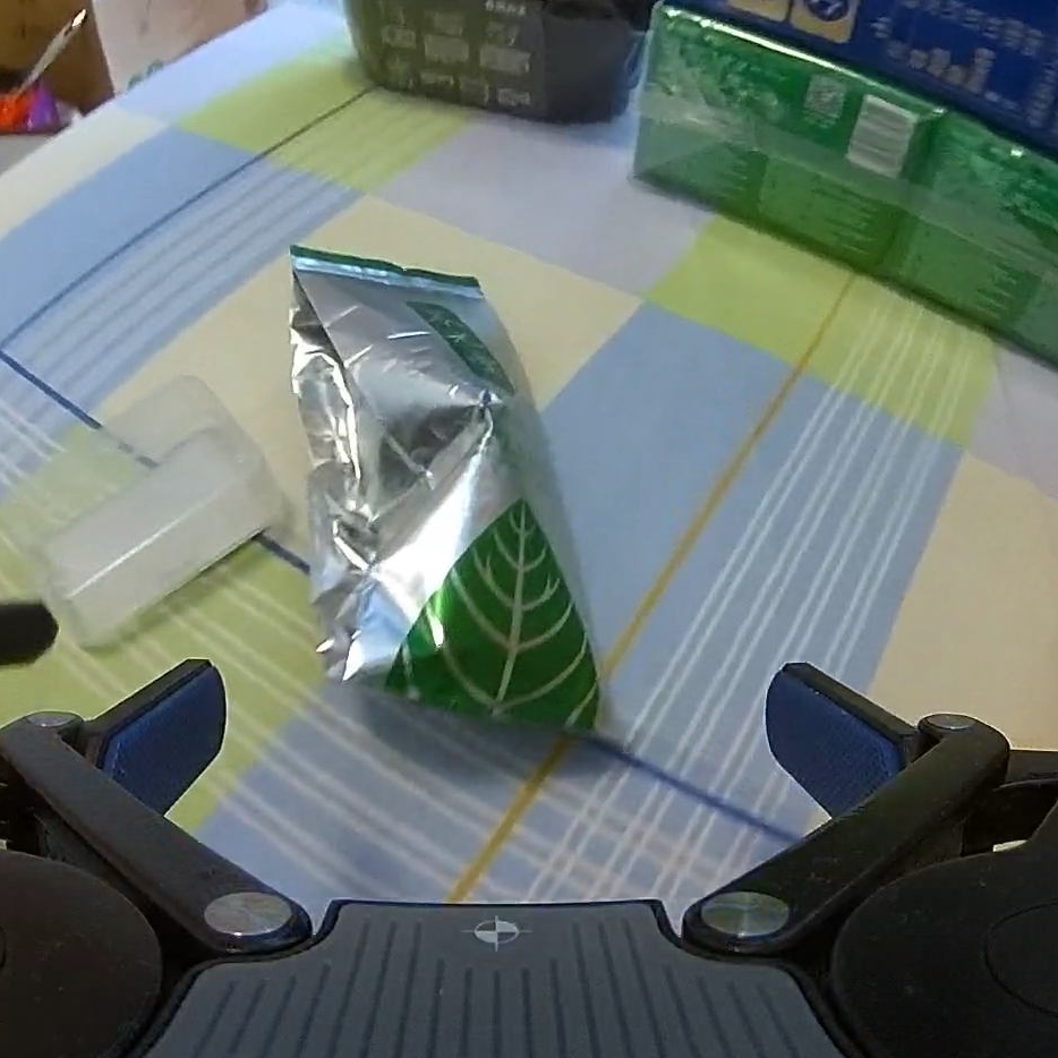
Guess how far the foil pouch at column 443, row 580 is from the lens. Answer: In this image, the depth of the foil pouch at column 443, row 580 is roughly 0.214 m.
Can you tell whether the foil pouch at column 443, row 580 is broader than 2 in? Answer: yes
